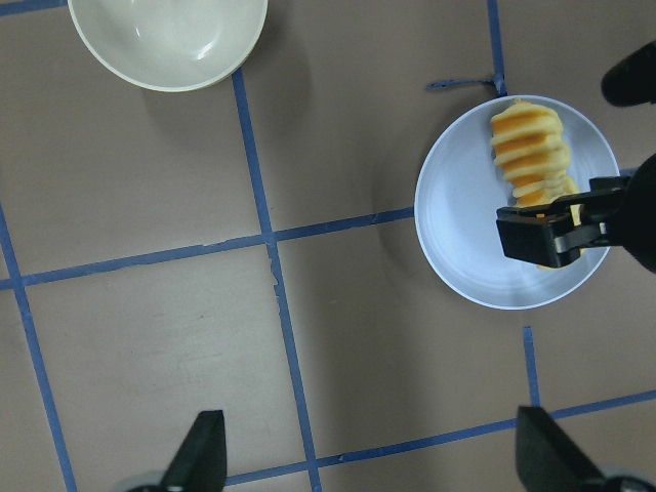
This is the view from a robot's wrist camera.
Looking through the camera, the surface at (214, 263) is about 17.9 in away.
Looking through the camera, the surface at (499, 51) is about 17.6 in away.
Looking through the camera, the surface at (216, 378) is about 18.5 in away.
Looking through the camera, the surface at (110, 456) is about 18.7 in away.
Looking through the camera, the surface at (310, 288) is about 18.3 in away.
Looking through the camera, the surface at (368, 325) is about 18.7 in away.
